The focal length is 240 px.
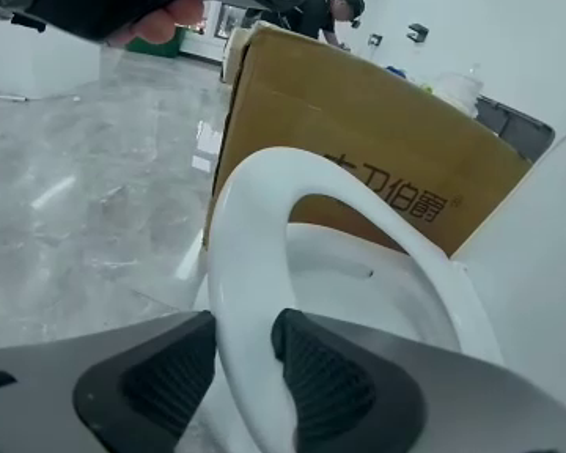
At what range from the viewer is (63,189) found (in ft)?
2.172

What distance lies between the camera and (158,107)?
1412mm

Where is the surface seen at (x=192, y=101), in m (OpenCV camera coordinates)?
(-0.744, -1.037, 1.716)

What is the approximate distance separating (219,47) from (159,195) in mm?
3520

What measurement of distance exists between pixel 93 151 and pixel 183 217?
23.34 inches

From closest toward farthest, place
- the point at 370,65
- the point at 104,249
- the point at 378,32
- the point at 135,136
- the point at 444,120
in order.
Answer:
the point at 370,65 → the point at 444,120 → the point at 104,249 → the point at 135,136 → the point at 378,32

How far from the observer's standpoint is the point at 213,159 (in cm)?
116.9

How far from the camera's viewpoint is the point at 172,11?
0.074 metres

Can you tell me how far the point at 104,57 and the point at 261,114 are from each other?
319.8 centimetres

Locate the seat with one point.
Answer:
(236, 233)

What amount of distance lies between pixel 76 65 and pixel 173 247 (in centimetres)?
178.5

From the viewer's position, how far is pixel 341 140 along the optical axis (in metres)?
0.483

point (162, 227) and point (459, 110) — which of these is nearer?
point (459, 110)

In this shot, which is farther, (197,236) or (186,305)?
(197,236)

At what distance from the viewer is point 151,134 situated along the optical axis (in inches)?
44.67

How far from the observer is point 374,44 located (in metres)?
2.111

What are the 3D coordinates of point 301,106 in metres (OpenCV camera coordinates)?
(0.040, -0.242, 0.443)

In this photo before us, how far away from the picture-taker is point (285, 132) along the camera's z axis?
1.586ft
